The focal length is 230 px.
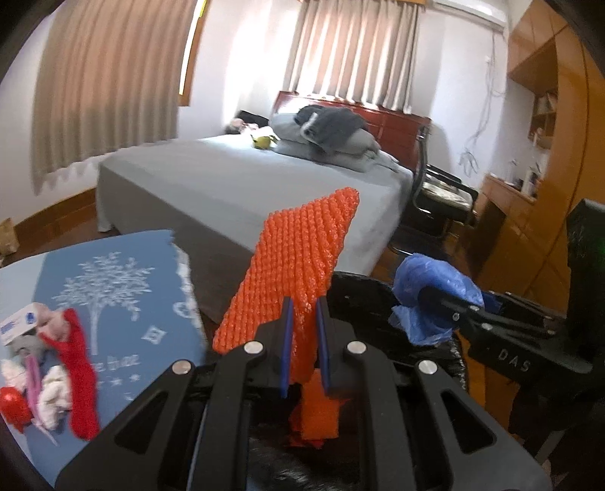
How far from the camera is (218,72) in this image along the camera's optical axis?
1997 mm

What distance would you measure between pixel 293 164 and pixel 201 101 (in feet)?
5.836

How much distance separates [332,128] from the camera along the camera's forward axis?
1.260m

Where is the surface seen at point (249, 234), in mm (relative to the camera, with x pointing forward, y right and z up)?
(580, -141, 35)

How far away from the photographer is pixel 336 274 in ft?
1.199

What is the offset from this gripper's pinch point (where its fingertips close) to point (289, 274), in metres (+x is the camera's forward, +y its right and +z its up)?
(0.006, -0.009, 0.019)

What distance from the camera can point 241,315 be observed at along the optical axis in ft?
0.425

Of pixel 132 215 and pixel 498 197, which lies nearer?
pixel 132 215

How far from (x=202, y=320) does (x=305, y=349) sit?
33.06 inches

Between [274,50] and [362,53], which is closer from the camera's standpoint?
[362,53]

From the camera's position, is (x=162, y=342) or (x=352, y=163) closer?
(x=162, y=342)

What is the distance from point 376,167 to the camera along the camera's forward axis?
1652 millimetres

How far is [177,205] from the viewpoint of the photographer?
675 mm

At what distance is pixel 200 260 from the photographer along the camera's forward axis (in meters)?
0.681

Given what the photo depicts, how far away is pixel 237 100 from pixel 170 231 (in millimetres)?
2877

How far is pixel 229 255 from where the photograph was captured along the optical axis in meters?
0.594

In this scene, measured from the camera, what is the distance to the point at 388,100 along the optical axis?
1.863 meters

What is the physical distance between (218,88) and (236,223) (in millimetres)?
2532

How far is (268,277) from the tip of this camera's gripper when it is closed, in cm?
2.9

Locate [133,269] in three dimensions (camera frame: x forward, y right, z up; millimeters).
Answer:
(308, -284, -34)

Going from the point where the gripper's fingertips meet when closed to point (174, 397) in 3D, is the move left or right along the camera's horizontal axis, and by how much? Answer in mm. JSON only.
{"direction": "left", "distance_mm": 39}

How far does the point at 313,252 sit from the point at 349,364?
3.30 inches

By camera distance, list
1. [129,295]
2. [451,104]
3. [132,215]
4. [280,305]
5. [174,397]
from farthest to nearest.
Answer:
[451,104] > [132,215] > [129,295] > [280,305] > [174,397]

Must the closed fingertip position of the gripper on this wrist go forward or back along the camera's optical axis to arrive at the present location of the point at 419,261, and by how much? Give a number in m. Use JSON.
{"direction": "forward", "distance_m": 0.027}

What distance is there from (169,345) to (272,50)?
3339mm

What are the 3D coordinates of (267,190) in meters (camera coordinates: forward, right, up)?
(0.807, -0.134, 0.205)

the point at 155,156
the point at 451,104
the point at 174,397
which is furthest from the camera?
the point at 451,104
